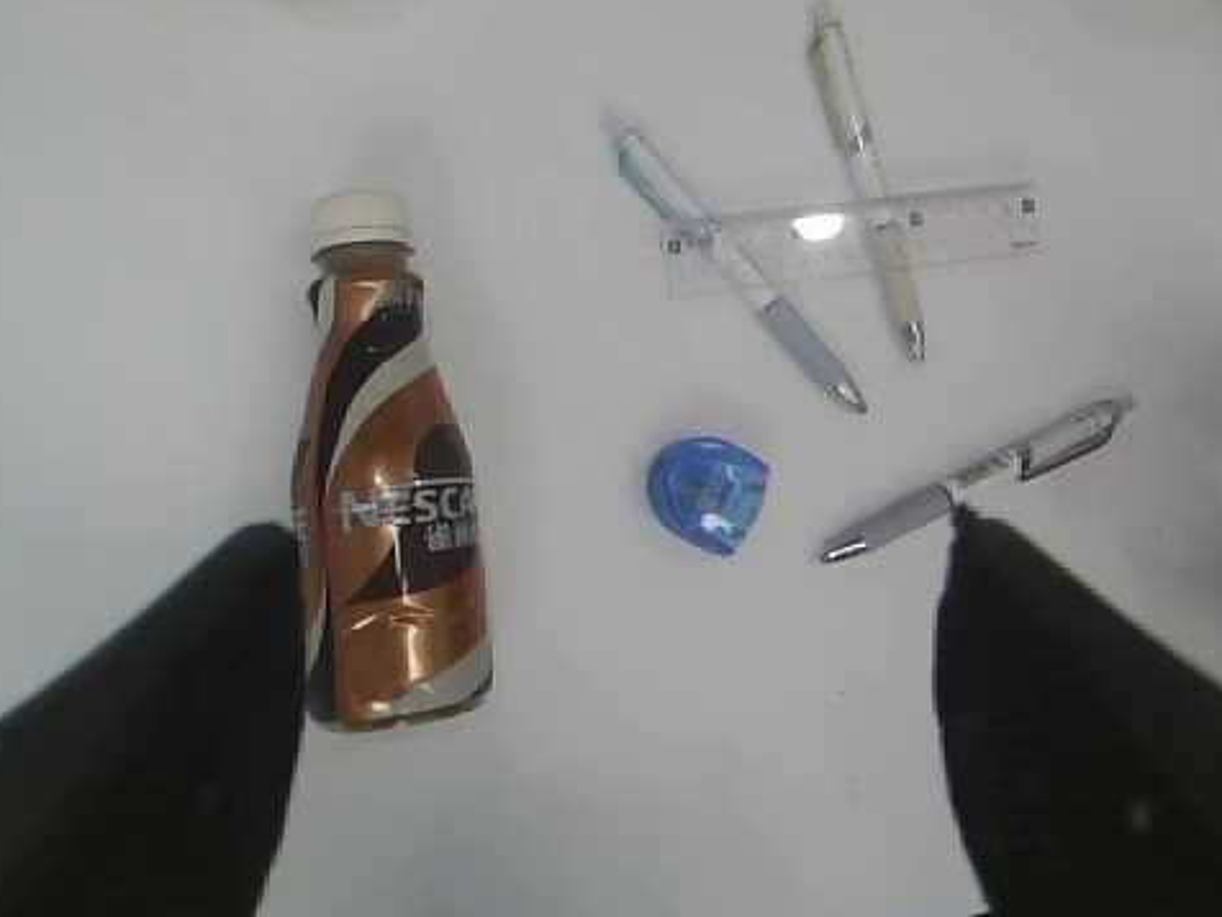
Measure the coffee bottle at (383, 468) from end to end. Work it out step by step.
Actual size: about 16.2 cm
Edge pixels: (364, 192), (402, 723)
Size in pixels = sqrt((402 - 364)^2 + (723 - 192)^2) = 532 px
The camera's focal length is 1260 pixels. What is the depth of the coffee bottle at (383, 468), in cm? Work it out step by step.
Distance from the camera = focal length * actual size / size in pixels = 1260 * 16.2 / 532 = 38.4 cm
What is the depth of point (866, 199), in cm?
49.0
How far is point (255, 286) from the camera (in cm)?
43.2
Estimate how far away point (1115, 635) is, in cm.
9.5
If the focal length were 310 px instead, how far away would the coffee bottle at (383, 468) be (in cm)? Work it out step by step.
Distance from the camera = focal length * actual size / size in pixels = 310 * 16.2 / 532 = 9.4 cm
